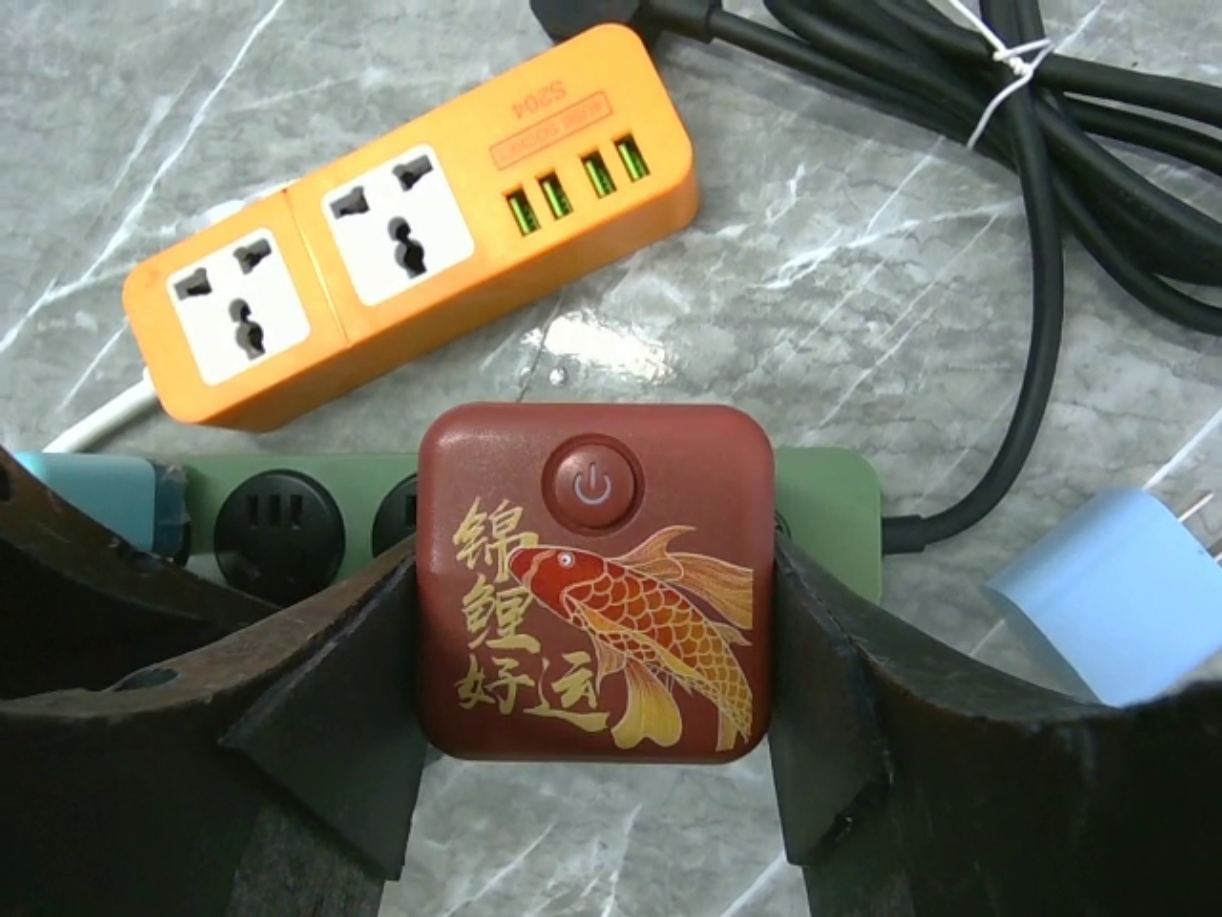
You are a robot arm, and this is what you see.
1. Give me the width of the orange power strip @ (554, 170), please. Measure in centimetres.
The orange power strip @ (554, 170) is approximately 5.5 cm in width.
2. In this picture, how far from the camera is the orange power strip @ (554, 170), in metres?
Seen from the camera, the orange power strip @ (554, 170) lies at a depth of 0.194 m.
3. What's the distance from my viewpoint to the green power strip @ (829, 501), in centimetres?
The green power strip @ (829, 501) lies at roughly 19.0 cm from the camera.
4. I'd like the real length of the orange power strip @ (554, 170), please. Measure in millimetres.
The longest measurement of the orange power strip @ (554, 170) is around 157 mm.
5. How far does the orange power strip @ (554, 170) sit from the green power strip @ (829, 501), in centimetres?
The straight-line distance between the green power strip @ (829, 501) and the orange power strip @ (554, 170) is 11.0 cm.
